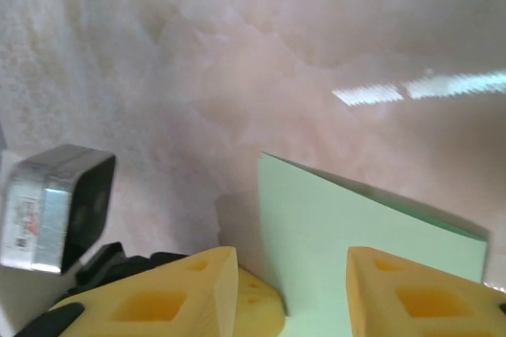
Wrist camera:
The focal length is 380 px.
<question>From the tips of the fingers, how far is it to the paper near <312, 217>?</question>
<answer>approx. 58 millimeters</answer>
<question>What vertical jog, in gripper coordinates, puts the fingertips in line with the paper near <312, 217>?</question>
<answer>down by 28 millimeters</answer>
